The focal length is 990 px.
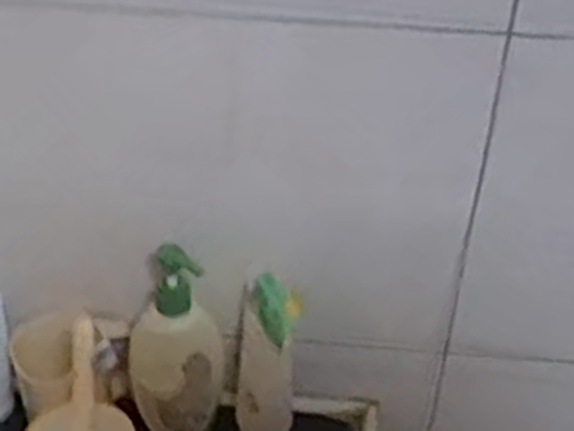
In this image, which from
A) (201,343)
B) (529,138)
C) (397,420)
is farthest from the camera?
(397,420)

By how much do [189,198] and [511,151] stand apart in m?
0.245

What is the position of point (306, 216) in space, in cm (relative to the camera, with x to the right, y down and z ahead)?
(1.5, 0.1, 77.4)

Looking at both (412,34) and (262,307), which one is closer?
(412,34)

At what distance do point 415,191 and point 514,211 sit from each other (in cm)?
7.8

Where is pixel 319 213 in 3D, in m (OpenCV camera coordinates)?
(0.026, -0.002, 0.776)

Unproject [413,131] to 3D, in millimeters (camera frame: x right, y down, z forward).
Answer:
(90, -60, 708)

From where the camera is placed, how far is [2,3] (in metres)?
0.673

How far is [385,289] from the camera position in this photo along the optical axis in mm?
809

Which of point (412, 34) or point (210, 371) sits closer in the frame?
point (412, 34)

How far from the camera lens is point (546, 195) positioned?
731 millimetres

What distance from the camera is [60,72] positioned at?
0.704 metres

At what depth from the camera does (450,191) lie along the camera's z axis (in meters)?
0.748

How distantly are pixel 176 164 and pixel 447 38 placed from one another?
0.229m

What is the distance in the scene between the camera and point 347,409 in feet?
2.832

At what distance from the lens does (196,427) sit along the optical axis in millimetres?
803

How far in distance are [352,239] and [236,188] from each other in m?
0.103

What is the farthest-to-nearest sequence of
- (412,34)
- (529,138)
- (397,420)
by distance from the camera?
(397,420) → (529,138) → (412,34)

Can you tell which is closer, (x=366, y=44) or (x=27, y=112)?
(x=366, y=44)

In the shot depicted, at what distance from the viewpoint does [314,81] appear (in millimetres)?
685

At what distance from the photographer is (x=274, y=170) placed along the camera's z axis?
0.747m

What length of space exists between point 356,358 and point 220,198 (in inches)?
7.44

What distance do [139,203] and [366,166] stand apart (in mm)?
181
